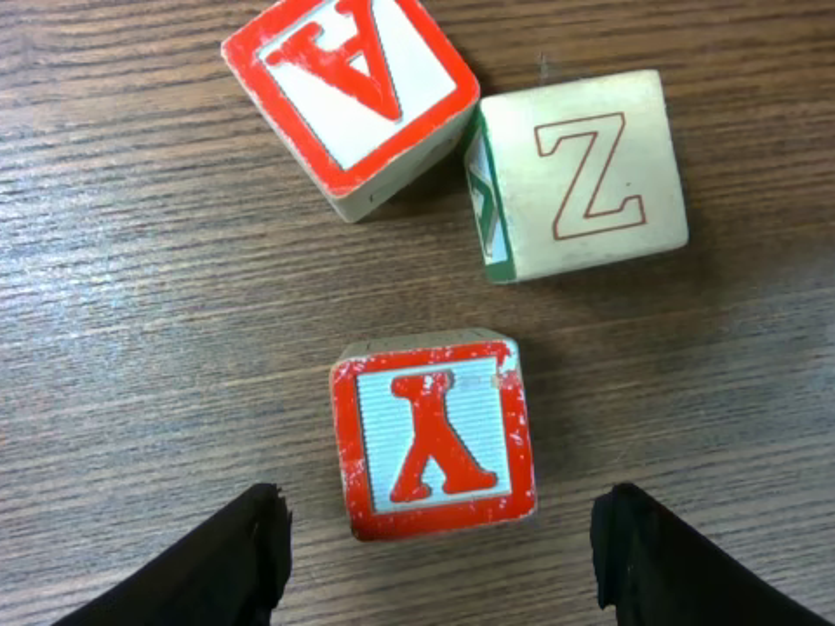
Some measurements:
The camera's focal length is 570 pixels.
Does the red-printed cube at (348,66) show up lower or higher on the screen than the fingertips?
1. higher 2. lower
1.
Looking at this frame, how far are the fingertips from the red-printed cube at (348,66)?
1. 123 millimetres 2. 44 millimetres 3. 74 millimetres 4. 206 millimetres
3.
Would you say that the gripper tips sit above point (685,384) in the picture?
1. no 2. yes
1.
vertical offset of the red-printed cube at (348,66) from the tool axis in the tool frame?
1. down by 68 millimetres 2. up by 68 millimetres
2.
